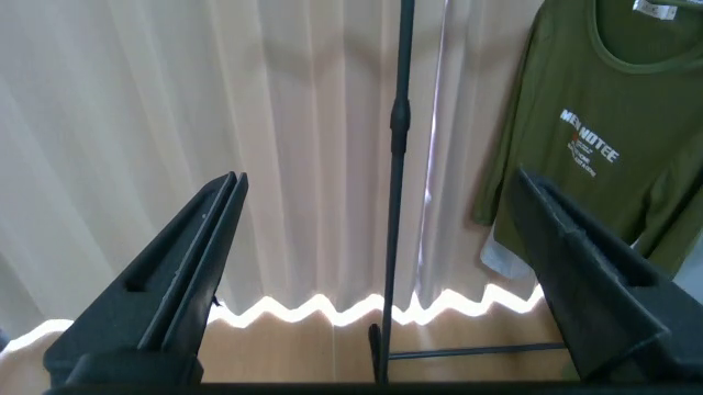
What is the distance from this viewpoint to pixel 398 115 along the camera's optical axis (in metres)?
0.592

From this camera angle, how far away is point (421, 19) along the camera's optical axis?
0.724m

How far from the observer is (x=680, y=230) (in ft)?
1.748

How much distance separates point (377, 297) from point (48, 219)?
3.293ft

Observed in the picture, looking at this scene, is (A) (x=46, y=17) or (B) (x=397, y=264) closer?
(A) (x=46, y=17)

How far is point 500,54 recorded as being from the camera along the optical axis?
2.524ft

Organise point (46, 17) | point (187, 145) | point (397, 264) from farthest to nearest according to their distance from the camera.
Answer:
point (397, 264)
point (187, 145)
point (46, 17)

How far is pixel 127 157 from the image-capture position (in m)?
0.888

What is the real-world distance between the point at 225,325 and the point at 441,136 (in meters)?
0.942

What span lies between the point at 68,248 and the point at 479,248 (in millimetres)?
1238

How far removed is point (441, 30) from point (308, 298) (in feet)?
3.116

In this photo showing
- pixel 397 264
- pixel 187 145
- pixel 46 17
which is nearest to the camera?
pixel 46 17

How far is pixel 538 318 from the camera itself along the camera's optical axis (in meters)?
1.238

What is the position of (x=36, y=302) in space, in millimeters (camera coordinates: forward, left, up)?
(1179, 1041, -353)

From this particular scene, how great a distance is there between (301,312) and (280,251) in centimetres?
28.4

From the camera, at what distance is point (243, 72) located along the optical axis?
2.600 feet

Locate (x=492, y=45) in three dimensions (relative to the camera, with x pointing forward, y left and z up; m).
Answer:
(0.758, -0.307, 0.324)

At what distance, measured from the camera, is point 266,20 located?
28.81 inches

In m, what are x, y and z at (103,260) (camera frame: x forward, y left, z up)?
(1.082, 0.749, -0.195)

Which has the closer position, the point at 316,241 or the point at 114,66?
the point at 114,66

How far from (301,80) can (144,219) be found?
60.7 centimetres

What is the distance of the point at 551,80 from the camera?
0.738 meters

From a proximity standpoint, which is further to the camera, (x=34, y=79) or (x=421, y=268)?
(x=421, y=268)
